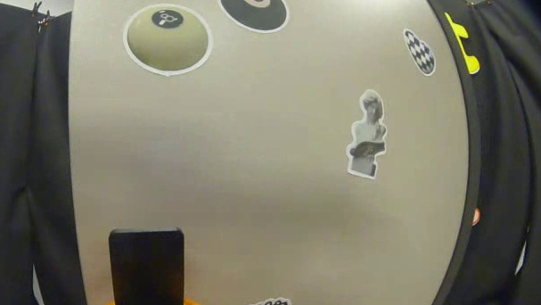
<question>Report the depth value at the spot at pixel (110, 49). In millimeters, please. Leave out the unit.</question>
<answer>124</answer>
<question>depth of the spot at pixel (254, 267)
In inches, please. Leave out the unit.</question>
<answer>5.8</answer>
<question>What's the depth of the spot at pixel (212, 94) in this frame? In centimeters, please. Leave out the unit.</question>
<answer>14.3</answer>
